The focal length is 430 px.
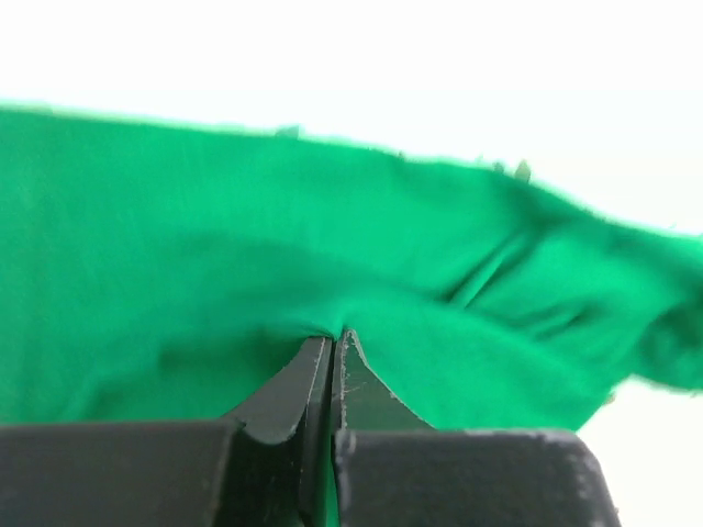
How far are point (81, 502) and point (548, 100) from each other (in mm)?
332

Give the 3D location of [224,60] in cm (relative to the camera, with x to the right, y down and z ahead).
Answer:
(-6.3, -9.6, 19.9)

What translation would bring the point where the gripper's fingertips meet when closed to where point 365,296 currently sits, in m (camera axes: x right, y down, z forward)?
(0.011, -0.009, 0.067)

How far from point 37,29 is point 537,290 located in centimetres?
26.1

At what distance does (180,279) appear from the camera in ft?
0.63

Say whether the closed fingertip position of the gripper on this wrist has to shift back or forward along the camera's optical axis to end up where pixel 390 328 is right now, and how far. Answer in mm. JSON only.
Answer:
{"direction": "forward", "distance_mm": 66}

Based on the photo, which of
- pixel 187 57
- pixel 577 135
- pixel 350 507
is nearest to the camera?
pixel 350 507

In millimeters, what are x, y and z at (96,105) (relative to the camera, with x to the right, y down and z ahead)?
(-110, -67, 177)

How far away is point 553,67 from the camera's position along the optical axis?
0.968ft

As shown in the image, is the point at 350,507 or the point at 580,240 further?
the point at 580,240

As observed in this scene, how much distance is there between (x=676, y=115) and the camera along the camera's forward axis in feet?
1.19

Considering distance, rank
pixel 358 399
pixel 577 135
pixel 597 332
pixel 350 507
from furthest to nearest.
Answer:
pixel 577 135 → pixel 597 332 → pixel 358 399 → pixel 350 507

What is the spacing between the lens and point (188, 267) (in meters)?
0.19

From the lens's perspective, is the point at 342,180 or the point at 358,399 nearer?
the point at 358,399

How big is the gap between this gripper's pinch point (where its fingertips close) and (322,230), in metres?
0.08

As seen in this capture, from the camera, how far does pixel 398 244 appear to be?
0.23 m

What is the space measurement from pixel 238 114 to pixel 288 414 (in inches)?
6.52

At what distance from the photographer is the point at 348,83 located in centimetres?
22.7

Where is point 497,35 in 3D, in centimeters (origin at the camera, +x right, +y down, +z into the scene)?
(8.9, -14.8, 27.2)

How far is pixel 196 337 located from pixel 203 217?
54 mm

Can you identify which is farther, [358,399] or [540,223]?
[540,223]

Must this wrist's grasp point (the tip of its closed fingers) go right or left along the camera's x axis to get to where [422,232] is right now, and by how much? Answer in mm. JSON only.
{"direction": "right", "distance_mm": 42}

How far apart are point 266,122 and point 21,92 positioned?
0.10 meters

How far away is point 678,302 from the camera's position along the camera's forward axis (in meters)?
0.26

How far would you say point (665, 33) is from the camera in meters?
0.35

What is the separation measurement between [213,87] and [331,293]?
11.1 centimetres

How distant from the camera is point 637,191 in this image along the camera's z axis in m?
0.34
